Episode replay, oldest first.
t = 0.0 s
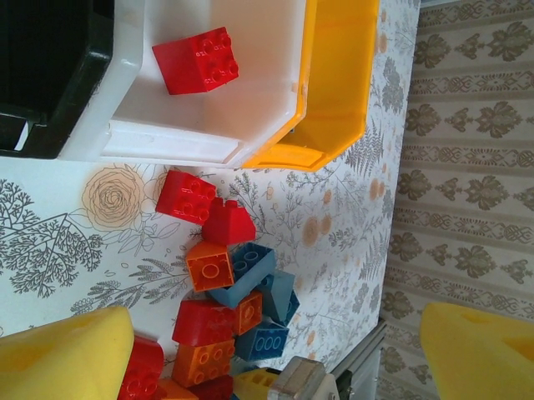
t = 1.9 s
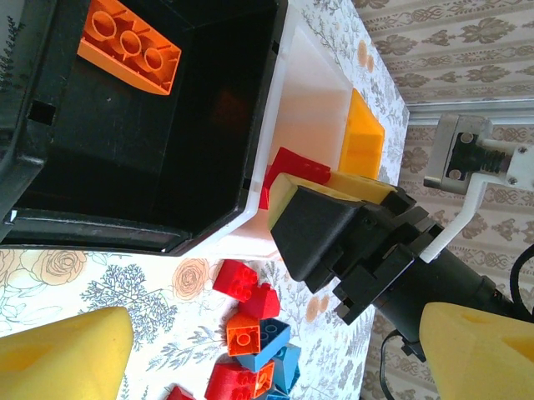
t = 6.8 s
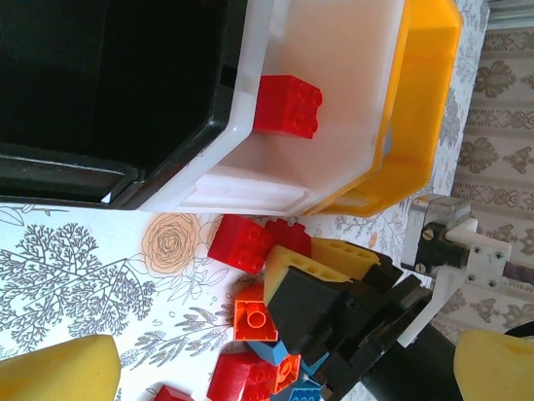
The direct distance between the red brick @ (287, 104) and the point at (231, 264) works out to 10.3 cm.
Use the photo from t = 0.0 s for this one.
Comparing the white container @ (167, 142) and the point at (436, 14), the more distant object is the point at (436, 14).
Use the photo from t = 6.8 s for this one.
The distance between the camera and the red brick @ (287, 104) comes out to 21.6 cm.
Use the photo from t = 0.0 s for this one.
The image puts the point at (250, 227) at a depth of 26.7 cm.
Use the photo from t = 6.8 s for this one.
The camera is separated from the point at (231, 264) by 23.8 cm.
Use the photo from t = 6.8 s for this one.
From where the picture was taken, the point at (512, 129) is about 66.9 cm away.
